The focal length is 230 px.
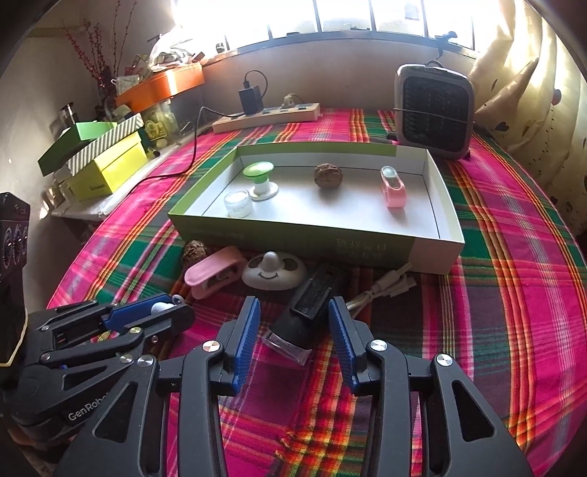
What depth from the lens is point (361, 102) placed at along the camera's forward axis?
0.48 metres

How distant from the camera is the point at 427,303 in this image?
13.1cm

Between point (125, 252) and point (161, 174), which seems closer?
point (125, 252)

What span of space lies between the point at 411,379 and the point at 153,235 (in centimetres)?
27.7

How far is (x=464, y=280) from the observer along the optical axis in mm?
134

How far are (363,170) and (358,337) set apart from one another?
0.700 feet

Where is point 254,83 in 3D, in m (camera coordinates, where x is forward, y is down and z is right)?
(0.523, -0.468, -0.108)

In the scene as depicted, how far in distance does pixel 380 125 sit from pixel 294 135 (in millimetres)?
174

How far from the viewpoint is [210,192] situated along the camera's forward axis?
0.24 meters

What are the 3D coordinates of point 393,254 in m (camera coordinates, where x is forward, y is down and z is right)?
(0.140, 0.005, 0.068)

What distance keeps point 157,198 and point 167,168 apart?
118 millimetres

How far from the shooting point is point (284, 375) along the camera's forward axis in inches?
4.62

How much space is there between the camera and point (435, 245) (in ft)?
0.40

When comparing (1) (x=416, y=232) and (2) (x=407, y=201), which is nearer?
(1) (x=416, y=232)

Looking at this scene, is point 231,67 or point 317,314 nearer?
point 317,314

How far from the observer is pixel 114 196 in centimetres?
37.2

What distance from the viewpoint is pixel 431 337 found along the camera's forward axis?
115 mm
